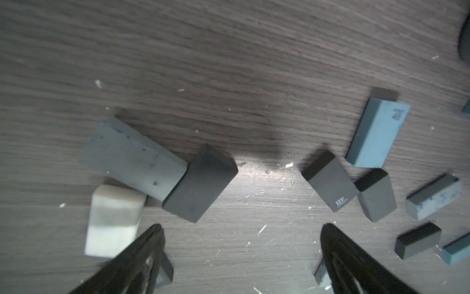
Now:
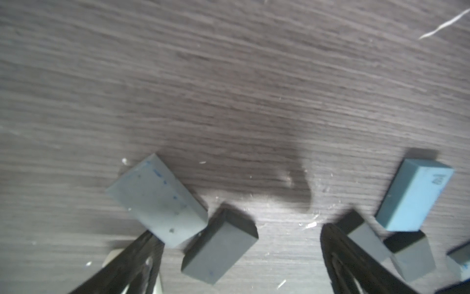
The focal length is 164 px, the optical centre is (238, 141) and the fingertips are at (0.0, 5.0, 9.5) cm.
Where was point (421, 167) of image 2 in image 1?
[383, 101]
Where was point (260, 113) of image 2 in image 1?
[237, 38]
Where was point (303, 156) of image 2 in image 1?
[279, 89]
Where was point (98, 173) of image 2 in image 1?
[70, 97]
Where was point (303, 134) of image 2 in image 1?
[278, 65]
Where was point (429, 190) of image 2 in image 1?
[390, 125]
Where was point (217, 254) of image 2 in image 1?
[198, 187]
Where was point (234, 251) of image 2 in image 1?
[215, 185]
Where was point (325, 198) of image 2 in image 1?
[300, 137]
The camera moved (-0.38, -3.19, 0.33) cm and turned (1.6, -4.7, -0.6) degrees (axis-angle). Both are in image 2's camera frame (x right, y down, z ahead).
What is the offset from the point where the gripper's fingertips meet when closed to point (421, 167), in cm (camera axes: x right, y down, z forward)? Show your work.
Same point in image 1: (383, 101)
Lens distortion: small
Without the rotation = (383, 101) rotated by (-1.6, 4.7, 0.6) degrees = (408, 104)
Disparity in y = 104 - 167 = -63 px
Pixels from centre = 104 - 141 = -37 px
Depth = (focal length × move down - pixels from centre × move ahead) / disparity = (164 × (-3.19) - (-37) × 0.33) / (-63) = (-523.16 - (-12.21)) / (-63) = -510.95 / (-63) = 8.1 cm
Right of the camera = (x - centre x) × depth / focal length = (421 - 238) × 8.1 / 164 = 9.0 cm
Down from the camera = (y - centre y) × depth / focal length = (167 - 141) × 8.1 / 164 = 1.3 cm
Offset = (right, down, depth) - fingertips = (9.0, 1.3, 8.1) - (0.0, 5.0, 9.5) = (9.0, -3.7, -1.4) cm
Between the fingers? no
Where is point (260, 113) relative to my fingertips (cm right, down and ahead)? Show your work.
Same point in image 1: (237, 38)
Lens distortion: small
Without the rotation = (237, 38) rotated by (-1.6, 4.7, 0.6) degrees = (251, 44)
Disparity in y = 44 - 113 = -69 px
Pixels from centre = 44 - 141 = -97 px
Depth = (focal length × move down - pixels from centre × move ahead) / disparity = (164 × (-3.19) - (-97) × 0.33) / (-69) = (-523.16 - (-32.01)) / (-69) = -491.15 / (-69) = 7.1 cm
Right of the camera = (x - centre x) × depth / focal length = (260 - 238) × 7.1 / 164 = 1.0 cm
Down from the camera = (y - centre y) × depth / focal length = (113 - 141) × 7.1 / 164 = -1.2 cm
Offset = (right, down, depth) - fingertips = (1.0, -1.2, 7.1) - (0.0, 5.0, 9.5) = (1.0, -6.2, -2.4) cm
Between the fingers? no
